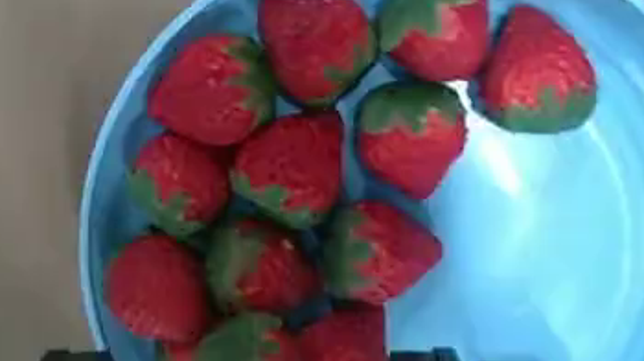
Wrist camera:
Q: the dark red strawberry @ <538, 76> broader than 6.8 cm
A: No
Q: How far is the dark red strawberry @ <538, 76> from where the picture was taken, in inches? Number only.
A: 7.3
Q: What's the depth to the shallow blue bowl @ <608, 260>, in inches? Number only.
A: 8.6
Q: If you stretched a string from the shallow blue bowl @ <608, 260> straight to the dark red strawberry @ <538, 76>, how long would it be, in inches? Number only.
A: 2.8
